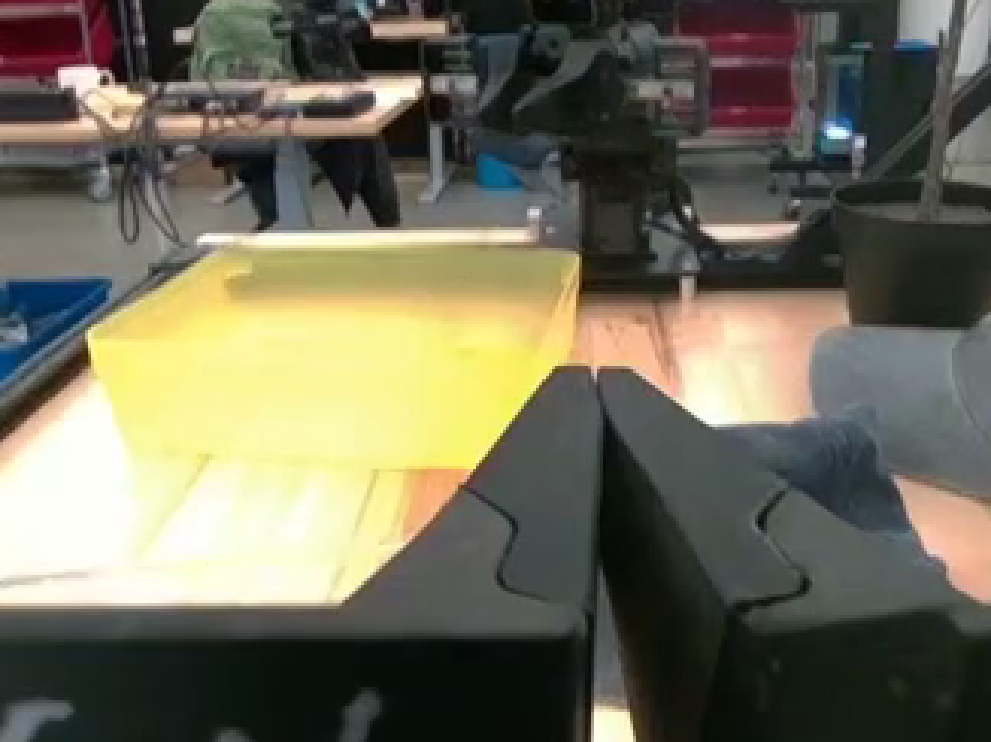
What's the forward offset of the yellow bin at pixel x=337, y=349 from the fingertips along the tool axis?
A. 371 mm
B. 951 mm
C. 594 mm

A.

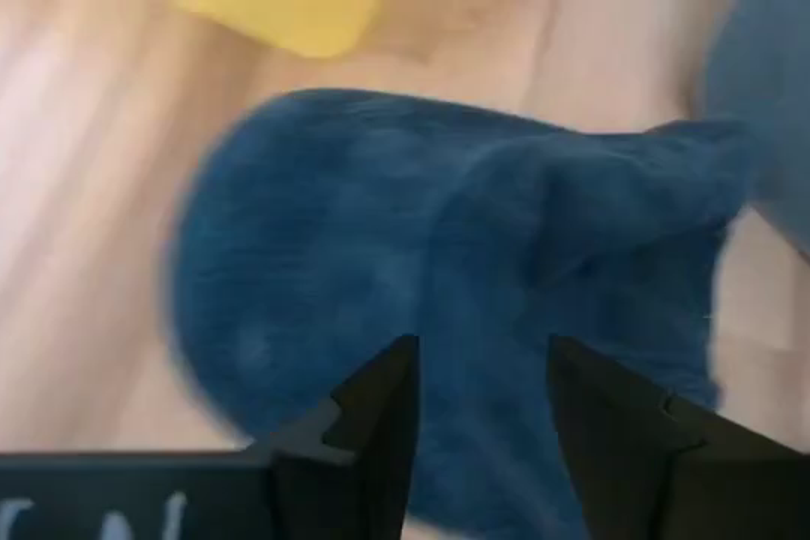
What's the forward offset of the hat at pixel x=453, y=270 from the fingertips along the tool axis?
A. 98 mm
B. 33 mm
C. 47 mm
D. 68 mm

C.

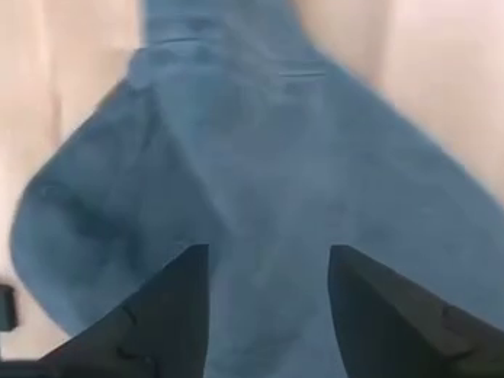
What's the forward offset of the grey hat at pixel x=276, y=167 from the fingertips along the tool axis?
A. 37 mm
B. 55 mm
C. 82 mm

C.

